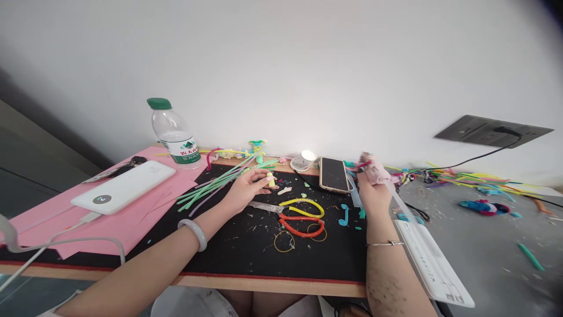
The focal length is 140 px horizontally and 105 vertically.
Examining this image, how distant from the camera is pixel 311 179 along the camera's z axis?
419 mm

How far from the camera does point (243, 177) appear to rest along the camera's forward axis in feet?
0.97

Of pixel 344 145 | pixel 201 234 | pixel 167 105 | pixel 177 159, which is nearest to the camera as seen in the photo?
pixel 201 234

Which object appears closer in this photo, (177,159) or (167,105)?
(167,105)

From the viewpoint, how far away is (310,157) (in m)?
0.41

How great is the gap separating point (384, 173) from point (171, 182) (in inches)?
18.78

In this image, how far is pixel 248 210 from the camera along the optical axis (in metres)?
0.31

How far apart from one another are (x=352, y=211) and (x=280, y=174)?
22.6 centimetres

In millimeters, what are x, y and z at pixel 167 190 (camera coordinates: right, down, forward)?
(-266, 97, 324)

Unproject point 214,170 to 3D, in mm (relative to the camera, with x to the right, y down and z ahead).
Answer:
(-189, 45, 393)

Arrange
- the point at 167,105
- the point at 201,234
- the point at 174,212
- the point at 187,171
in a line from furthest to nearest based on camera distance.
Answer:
the point at 187,171, the point at 174,212, the point at 167,105, the point at 201,234

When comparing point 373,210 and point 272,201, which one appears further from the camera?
point 272,201

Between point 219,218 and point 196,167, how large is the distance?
227 mm

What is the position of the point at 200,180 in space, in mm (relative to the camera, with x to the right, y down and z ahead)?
(-211, 73, 361)

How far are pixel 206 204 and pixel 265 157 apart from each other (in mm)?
255

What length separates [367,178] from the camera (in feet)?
0.99

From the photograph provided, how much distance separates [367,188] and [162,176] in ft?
1.53

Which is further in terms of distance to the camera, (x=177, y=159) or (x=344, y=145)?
(x=344, y=145)

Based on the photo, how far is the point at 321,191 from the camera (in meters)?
0.39

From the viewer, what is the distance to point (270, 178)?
1.015 ft

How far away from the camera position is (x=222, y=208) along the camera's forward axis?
248 mm

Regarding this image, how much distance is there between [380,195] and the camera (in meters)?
0.28

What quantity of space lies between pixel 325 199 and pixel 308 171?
12.4 centimetres
